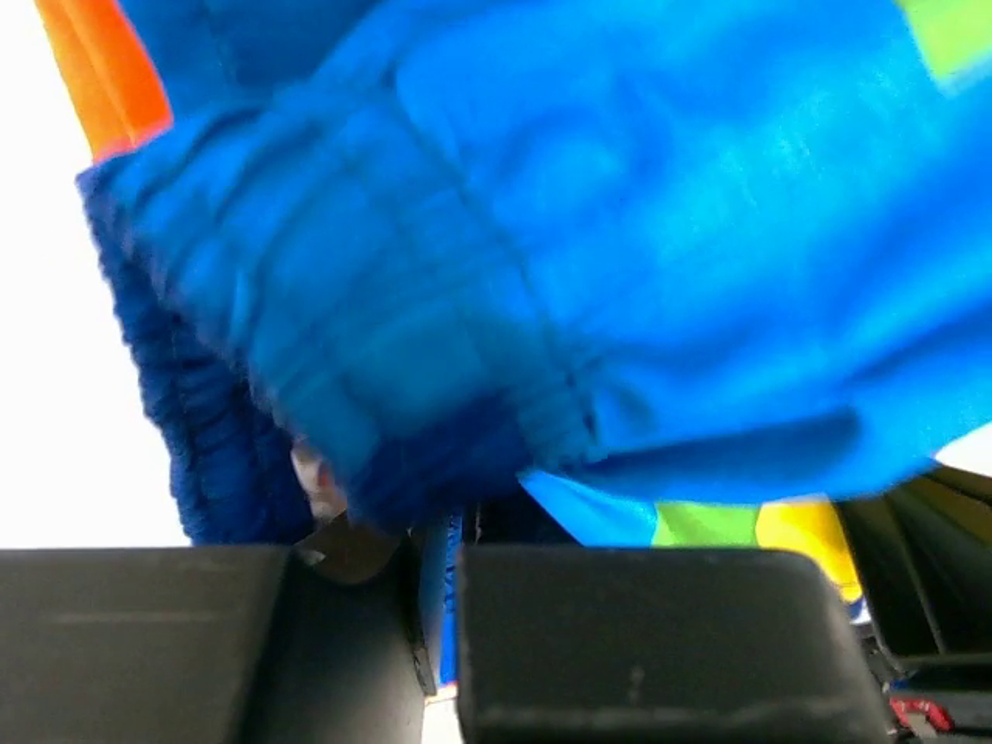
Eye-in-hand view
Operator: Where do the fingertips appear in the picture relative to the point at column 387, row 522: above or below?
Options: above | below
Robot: above
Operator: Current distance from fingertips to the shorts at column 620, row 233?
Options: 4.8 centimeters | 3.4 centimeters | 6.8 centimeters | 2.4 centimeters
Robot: 6.8 centimeters
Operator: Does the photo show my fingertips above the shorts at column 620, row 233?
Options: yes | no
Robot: no
